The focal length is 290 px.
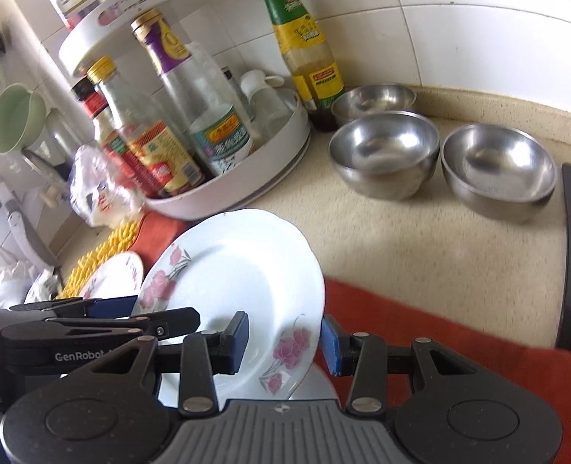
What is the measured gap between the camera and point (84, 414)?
41mm

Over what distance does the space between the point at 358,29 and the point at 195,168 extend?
0.305m

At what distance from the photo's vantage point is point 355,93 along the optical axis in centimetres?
37.2

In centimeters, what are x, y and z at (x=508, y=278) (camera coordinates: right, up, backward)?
(18.1, -3.4, -17.8)

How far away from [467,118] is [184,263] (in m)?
0.393

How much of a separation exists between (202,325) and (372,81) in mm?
411

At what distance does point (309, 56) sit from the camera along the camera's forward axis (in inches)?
13.19

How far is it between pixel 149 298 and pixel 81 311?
6.3 cm

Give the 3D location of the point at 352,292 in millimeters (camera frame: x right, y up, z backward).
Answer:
(54, -48, -225)

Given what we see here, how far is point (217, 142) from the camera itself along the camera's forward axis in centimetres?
31.0

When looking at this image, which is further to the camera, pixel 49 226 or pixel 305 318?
pixel 49 226

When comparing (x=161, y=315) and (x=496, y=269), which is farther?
(x=496, y=269)

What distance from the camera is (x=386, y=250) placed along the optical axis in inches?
9.72

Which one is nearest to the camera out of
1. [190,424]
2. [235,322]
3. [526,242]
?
[190,424]

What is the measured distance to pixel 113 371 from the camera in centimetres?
6.7

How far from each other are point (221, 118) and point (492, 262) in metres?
0.303

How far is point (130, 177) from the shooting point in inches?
14.45

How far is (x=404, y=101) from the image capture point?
12.93 inches

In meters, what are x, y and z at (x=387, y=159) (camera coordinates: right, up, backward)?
(0.107, 0.077, -0.283)

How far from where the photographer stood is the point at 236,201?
0.362 metres

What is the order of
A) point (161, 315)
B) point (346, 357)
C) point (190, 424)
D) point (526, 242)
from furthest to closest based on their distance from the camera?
point (526, 242), point (161, 315), point (346, 357), point (190, 424)

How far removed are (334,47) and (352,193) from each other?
0.825ft
